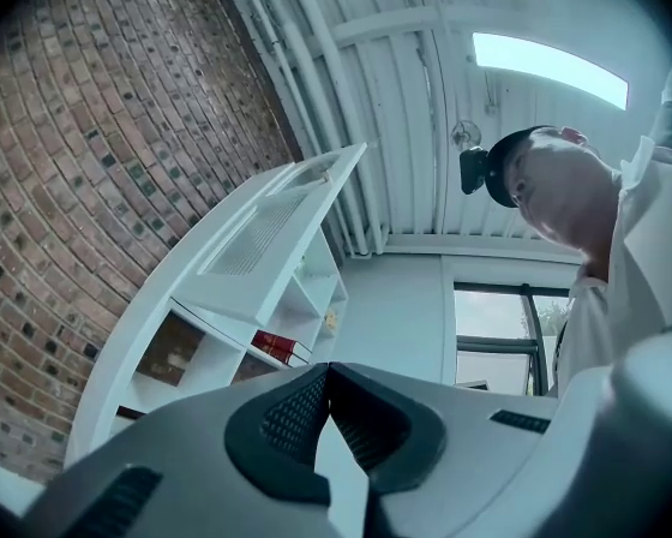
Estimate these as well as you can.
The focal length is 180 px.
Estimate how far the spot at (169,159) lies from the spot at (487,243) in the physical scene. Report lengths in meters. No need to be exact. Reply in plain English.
Roughly 2.4 m.

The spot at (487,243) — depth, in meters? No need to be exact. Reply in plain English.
About 1.6 m from the camera.

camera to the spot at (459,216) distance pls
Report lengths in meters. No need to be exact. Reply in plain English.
Maybe 1.6 m.

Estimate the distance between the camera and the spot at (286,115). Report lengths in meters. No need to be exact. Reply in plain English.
Maybe 1.0 m.

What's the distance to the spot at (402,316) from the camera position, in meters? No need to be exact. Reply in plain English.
Maybe 1.5 m.

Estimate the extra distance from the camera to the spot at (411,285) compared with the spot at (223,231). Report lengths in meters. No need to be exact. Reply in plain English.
Estimated 1.2 m.

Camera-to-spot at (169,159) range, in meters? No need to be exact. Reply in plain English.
0.5 m or so.

